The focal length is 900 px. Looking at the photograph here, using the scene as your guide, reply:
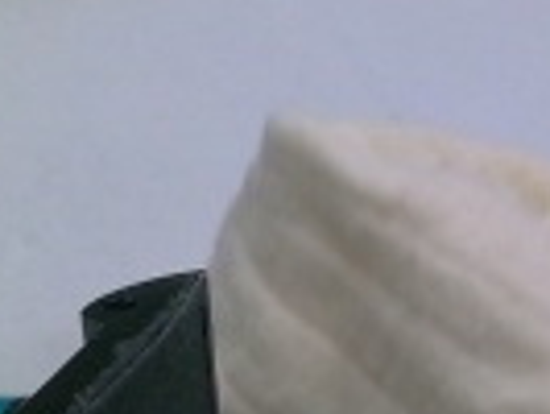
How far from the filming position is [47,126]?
0.232 meters

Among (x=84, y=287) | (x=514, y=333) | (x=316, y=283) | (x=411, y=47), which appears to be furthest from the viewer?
(x=411, y=47)

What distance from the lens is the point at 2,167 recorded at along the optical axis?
8.70 inches

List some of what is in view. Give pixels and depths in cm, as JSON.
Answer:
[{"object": "crumpled cream-yellow cotton cloth", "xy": [506, 349], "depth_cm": 10.6}]

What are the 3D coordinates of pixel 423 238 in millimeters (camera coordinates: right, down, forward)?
(20, 4, 119)

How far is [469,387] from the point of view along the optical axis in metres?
0.106

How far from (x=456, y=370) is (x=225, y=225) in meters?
0.048

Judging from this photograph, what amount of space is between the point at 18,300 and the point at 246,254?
7.2 centimetres

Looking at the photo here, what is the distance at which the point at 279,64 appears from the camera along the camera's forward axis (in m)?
0.249

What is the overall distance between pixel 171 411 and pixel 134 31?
0.184 metres

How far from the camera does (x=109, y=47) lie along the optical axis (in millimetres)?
254

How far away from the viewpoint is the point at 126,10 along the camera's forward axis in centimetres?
26.5

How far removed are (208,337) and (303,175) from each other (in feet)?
0.127

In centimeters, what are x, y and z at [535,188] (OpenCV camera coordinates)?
(3.8, -0.3, 12.6)

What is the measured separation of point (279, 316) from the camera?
13.3 centimetres

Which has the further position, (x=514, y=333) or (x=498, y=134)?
(x=498, y=134)

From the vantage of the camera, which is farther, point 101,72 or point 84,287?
point 101,72

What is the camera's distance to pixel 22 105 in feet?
0.776
